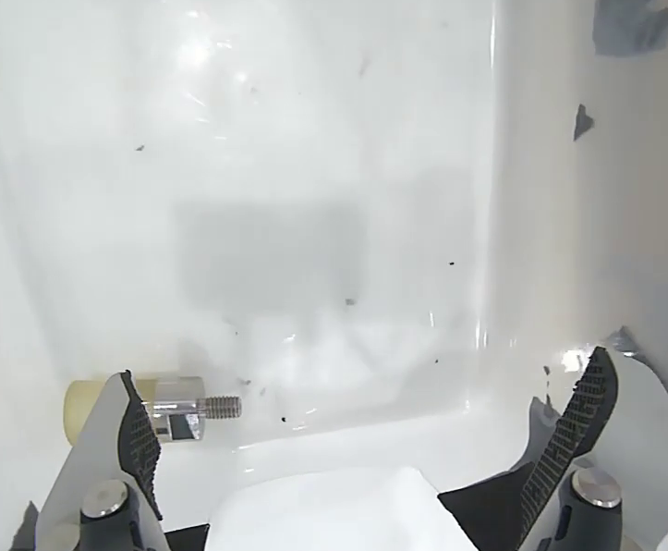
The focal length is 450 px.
Operator: Is the gap between the camera and the spot at [140, 95] smaller than 8 cm?
(A) Yes
(B) No
Robot: (B) No
Operator: Estimate the camera's range to the spot at [98, 335].
(A) 17 cm
(B) 44 cm
(C) 27 cm
(D) 11 cm
Robot: (A) 17 cm
Operator: Check: the spot at [154, 367] nearer than 10 cm to camera?
(A) Yes
(B) No
Robot: (B) No
Operator: If I'm looking through this camera, how far away is the spot at [624, 487]?
(A) 7 cm
(B) 12 cm
(C) 21 cm
Robot: (A) 7 cm
Operator: Does the camera see the spot at [38, 451] at a greater distance than the spot at [590, 328]?
(A) No
(B) Yes
Robot: (B) Yes
